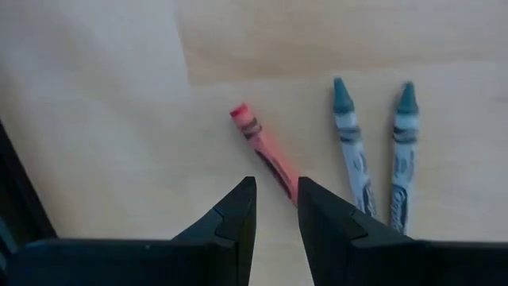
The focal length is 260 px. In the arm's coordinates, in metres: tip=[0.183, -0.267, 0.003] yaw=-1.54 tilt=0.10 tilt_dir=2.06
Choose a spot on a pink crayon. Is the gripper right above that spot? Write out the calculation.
Pink crayon: pixel (268, 152)
Spot straight below the gripper: (279, 173)
Error right in the image ≈ -0.006 m
Error up in the image ≈ 0.011 m
Image right, in the arm's axes = (cos(yaw), sin(yaw)) = (cos(-1.54), sin(-1.54)) = (0.031, -1.000)
Image up, in the arm's axes = (-sin(yaw), cos(yaw)) = (1.000, 0.031)
Move = error right × image right + error up × image up = -0.006 × (0.031, -1.000) + 0.011 × (1.000, 0.031) = (0.011, 0.006) m
New position = tip + move = (0.183, -0.267) + (0.011, 0.006) = (0.194, -0.261) m
Distance to move = √(0.011² + 0.006²) = 0.013 m
Lined up (within 0.02 m)? 0.013 < 0.02, so yes
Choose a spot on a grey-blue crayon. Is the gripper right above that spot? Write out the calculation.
Grey-blue crayon: pixel (344, 114)
Spot straight below the gripper: (279, 173)
Error right in the image ≈ 0.026 m
Error up in the image ≈ 0.031 m
Image right, in the arm's axes = (cos(yaw), sin(yaw)) = (cos(-1.54), sin(-1.54)) = (0.031, -1.000)
Image up, in the arm's axes = (-sin(yaw), cos(yaw)) = (1.000, 0.031)
Move = error right × image right + error up × image up = 0.026 × (0.031, -1.000) + 0.031 × (1.000, 0.031) = (0.032, -0.025) m
New position = tip + move = (0.183, -0.267) + (0.032, -0.025) = (0.215, -0.292) m
Distance to move = √(0.032² + (-0.025)²) = 0.041 m
Lined up (within 0.02 m)? 0.041 ≥ 0.02, so no
